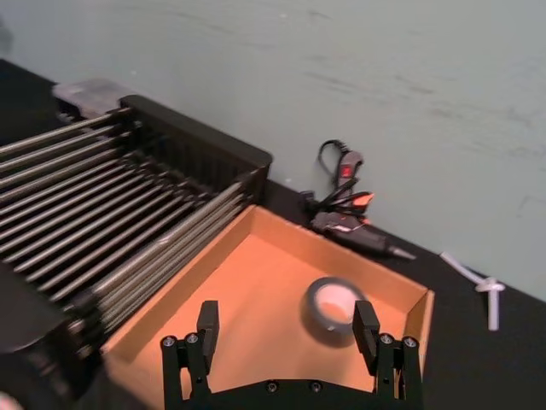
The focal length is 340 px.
How far is the spot at pixel (247, 366) from where the picture was taken? Roughly is fine. Spell it out.
twenty-seven centimetres
How far into the scene is the spot at pixel (275, 219), counting from the camera? Roughly is fine. Spell it out.
thirty-six centimetres
Tell me if the spot at pixel (286, 163) is beyond 21 centimetres from the camera. (yes/no)
yes
The spot at pixel (496, 85) — depth? Roughly is fine. Spell it out.
thirty centimetres
I want to know how far the spot at pixel (496, 85) is from the spot at pixel (247, 366). Roughly is fine. Spell it out.
thirty-three centimetres
Would you say the spot at pixel (524, 348) sits under 20 centimetres away from the camera? (yes/no)
no
